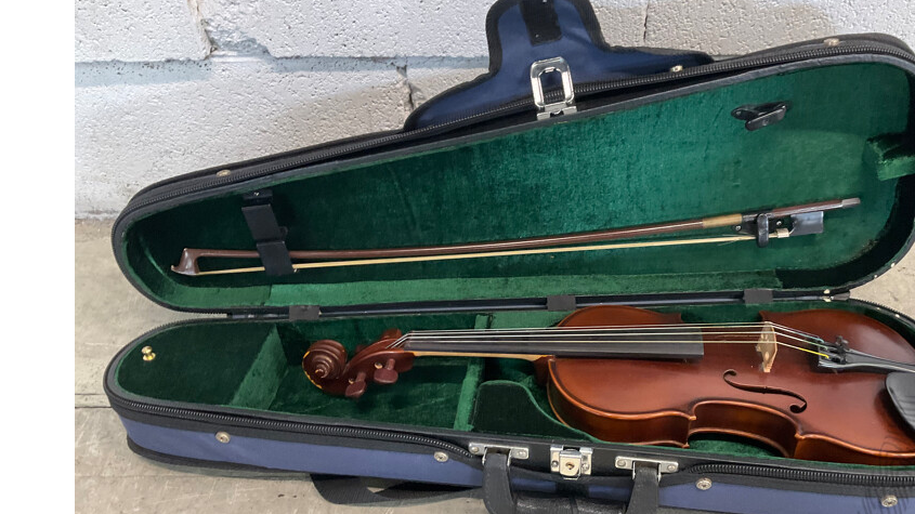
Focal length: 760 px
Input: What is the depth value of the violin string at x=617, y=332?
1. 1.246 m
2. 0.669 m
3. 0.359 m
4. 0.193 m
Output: 2
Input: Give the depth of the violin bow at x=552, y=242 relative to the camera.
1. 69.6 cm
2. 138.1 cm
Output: 1
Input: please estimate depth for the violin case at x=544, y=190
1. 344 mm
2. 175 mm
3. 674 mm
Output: 3
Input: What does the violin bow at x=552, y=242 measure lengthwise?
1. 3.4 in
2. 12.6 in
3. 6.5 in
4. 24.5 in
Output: 4
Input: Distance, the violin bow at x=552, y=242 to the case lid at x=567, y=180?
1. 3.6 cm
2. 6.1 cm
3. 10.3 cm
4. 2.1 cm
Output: 2
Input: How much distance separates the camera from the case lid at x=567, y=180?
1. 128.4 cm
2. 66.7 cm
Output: 2
